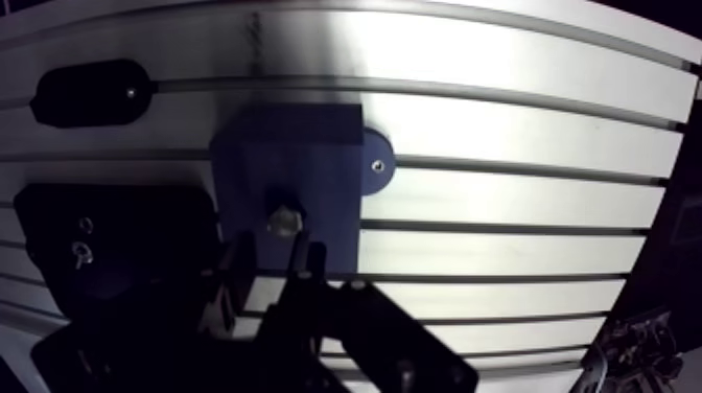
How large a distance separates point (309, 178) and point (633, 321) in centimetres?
217.4

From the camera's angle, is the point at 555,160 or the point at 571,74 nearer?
the point at 571,74

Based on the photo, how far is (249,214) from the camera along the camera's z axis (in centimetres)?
20.0

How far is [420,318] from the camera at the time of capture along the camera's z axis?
0.335 meters

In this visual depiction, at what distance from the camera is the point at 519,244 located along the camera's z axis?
0.960 ft

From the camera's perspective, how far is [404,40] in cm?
22.0

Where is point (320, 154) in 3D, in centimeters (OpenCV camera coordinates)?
(-1.2, -2.4, 18.4)

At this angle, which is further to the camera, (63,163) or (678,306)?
(678,306)

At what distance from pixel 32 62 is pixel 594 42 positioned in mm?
406

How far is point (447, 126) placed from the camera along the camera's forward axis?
9.72 inches

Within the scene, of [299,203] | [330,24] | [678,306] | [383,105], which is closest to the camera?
[299,203]

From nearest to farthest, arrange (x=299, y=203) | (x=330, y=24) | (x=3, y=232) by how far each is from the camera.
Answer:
(x=299, y=203) → (x=330, y=24) → (x=3, y=232)

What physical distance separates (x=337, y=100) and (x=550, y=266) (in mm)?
219

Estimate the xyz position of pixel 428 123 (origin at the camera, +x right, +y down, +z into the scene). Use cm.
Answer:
(5.2, -5.3, 24.6)

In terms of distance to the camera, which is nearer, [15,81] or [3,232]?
[15,81]

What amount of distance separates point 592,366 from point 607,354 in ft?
5.597

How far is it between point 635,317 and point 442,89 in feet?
6.934

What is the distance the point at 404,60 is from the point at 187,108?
142 millimetres

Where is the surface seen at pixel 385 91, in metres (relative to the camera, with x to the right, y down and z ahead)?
(0.024, -0.072, 0.240)

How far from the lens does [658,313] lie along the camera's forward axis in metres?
1.595

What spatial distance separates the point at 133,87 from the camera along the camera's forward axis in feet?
0.744

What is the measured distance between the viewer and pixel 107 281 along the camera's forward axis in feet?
1.045

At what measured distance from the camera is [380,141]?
0.245 m
